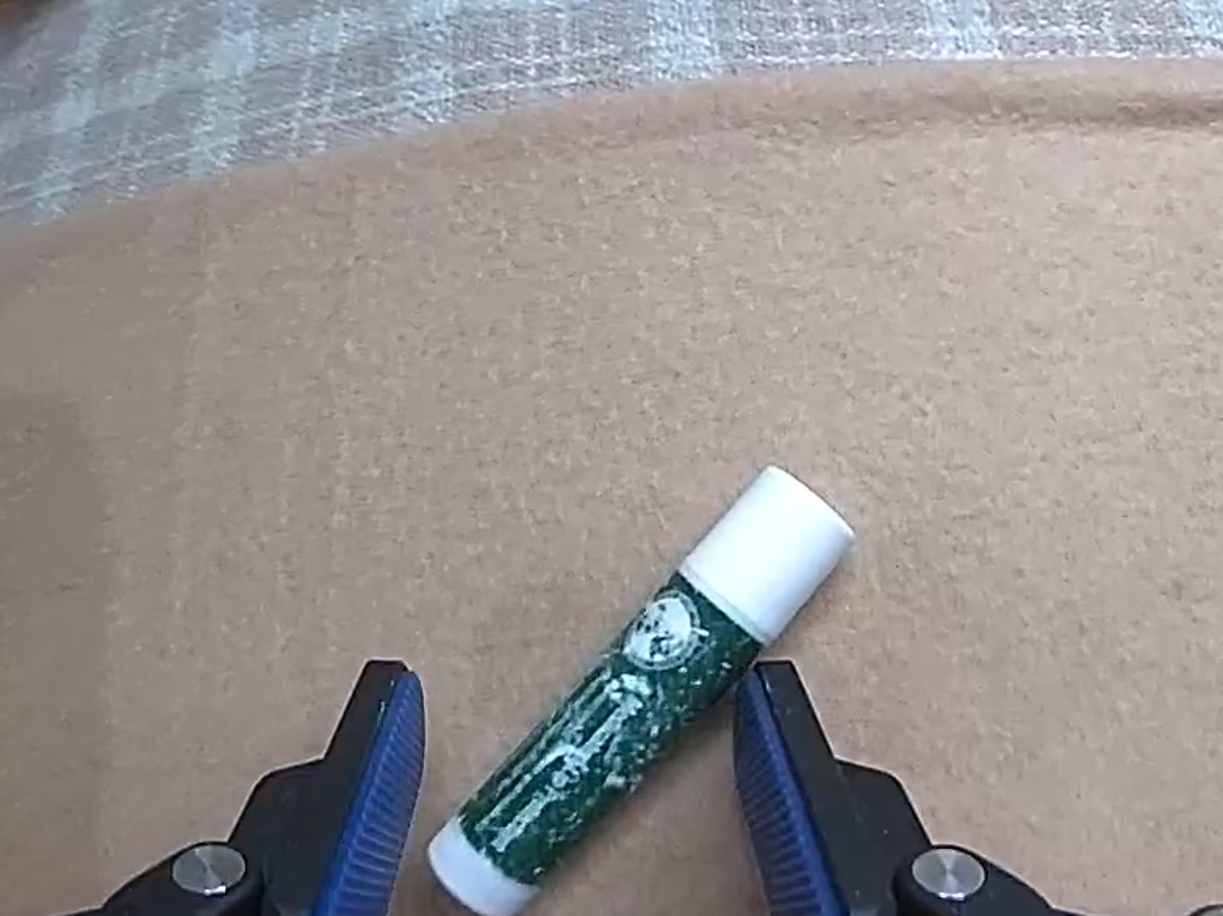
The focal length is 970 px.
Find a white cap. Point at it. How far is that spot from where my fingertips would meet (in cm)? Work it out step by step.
Where the fingertips would meet: pixel (584, 704), depth ≈ 12.9 cm
White cap: pixel (767, 557), depth ≈ 11.8 cm
Ahead = object depth − fingertip depth = 11.8 − 12.9 = -1.1 cm
Right of the fingertips ≈ 2.3 cm
Down from the fingertips ≈ -2.2 cm
Total distance = √(ahead² + right² + down²) = √((-1.1)² + 2.3² + (-2.2)²) = 3.4 cm
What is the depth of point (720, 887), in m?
0.123
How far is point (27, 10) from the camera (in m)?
0.225
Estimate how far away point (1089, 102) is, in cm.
13.4
